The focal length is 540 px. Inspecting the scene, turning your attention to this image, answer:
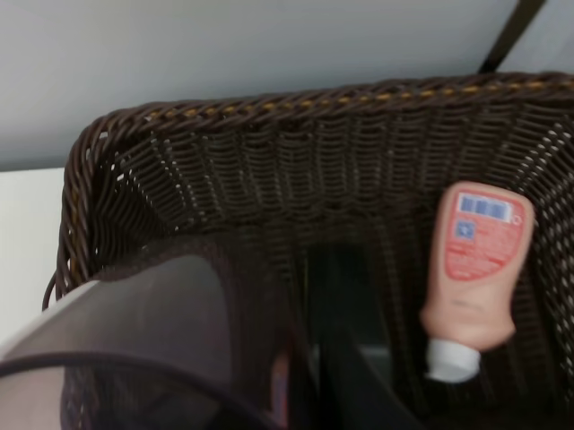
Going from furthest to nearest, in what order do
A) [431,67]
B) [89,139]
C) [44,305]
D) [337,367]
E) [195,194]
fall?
[431,67] → [195,194] → [44,305] → [89,139] → [337,367]

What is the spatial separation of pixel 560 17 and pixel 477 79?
5.9cm

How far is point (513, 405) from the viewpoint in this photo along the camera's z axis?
11.99 inches

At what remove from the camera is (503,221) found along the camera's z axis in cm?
31.0

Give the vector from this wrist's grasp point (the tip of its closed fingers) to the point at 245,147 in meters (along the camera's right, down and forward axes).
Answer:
(-0.029, -0.069, 0.180)

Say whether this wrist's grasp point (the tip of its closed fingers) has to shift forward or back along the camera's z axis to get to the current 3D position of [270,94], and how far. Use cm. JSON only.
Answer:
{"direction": "forward", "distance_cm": 16.8}

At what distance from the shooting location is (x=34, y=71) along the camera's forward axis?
0.322 m

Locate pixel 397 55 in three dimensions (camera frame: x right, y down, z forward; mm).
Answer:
(67, -101, 343)

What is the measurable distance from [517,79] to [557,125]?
3.8cm

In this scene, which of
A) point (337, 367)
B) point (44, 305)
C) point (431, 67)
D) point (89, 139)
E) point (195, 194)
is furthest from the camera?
point (431, 67)

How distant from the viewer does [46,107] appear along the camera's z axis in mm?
352

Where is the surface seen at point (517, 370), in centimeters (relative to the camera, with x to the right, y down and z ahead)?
(13.0, 8.8, 31.5)

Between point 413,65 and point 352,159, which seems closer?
point 352,159

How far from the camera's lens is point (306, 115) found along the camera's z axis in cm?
28.5

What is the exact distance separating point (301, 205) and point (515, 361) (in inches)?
6.14

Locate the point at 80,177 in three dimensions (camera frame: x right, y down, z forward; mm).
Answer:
(-104, -20, 271)

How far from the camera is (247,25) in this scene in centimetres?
30.4

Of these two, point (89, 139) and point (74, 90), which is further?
point (74, 90)

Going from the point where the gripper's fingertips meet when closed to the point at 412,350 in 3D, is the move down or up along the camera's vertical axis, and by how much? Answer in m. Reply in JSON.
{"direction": "down", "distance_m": 0.049}

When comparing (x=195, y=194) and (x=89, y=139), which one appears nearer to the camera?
(x=89, y=139)

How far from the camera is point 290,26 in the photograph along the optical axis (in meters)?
0.308

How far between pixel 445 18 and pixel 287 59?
94 millimetres

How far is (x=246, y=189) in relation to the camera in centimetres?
33.6

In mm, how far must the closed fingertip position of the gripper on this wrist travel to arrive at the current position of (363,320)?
135

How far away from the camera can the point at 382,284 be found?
0.340 m

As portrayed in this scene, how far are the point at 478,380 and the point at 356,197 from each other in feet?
0.423

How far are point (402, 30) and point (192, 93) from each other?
0.451ft
